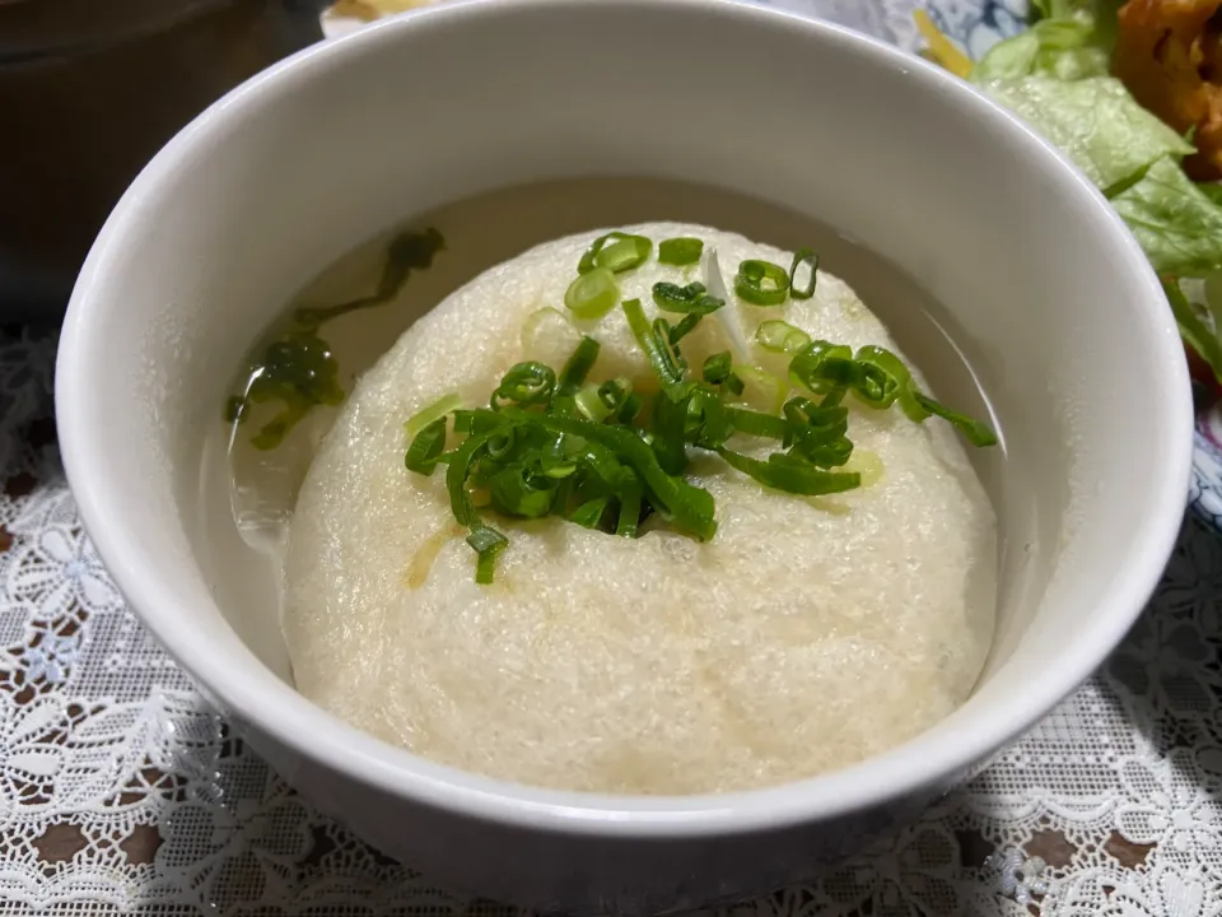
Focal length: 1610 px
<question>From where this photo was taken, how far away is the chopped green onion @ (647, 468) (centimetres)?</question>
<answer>15.5 centimetres</answer>
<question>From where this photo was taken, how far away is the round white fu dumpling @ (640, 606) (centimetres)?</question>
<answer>14.7 centimetres</answer>
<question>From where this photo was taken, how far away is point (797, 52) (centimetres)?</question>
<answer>17.3 centimetres</answer>
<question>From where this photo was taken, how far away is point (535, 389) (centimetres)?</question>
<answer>16.6 centimetres</answer>
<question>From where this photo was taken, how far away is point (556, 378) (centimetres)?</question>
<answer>16.8 centimetres</answer>
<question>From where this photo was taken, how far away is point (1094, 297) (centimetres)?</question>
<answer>15.5 centimetres</answer>
